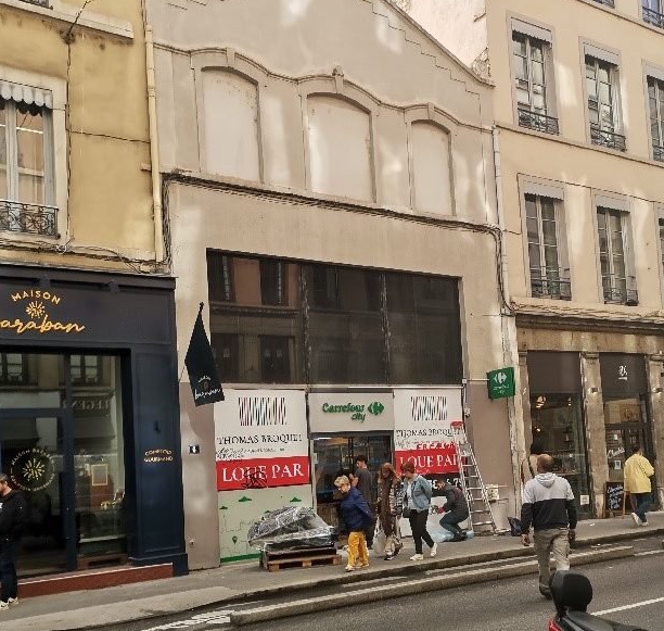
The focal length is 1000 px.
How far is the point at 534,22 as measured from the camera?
73.1ft

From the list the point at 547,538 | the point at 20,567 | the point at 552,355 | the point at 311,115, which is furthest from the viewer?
the point at 552,355

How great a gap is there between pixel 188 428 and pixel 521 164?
10.0m

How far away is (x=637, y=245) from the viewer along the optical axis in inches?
935

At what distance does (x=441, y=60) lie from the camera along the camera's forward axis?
20504 millimetres

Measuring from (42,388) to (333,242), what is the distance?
19.5 ft

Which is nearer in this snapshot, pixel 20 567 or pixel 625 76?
pixel 20 567

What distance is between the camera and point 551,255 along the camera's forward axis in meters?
22.1

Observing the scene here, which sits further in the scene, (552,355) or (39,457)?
(552,355)

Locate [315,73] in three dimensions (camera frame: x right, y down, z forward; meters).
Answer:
(-0.31, -4.44, 18.23)

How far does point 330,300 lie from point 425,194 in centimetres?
340

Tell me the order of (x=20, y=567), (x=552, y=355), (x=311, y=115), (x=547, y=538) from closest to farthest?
1. (x=547, y=538)
2. (x=20, y=567)
3. (x=311, y=115)
4. (x=552, y=355)

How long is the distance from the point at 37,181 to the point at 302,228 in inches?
187

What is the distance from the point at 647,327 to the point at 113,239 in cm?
1364

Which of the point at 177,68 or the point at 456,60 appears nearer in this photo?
the point at 177,68

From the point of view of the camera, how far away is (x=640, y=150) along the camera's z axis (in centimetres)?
2431

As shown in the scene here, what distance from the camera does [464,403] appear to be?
1968cm

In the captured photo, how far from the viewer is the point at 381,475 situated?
51.2ft

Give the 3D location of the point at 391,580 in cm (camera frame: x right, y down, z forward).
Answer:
(79, 354, 1338)

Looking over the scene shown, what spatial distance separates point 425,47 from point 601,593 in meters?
12.7

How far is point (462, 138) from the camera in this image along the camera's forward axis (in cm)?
2054

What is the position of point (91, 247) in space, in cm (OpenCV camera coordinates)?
(-356, -101, 1482)

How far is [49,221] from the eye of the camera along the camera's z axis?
14588mm
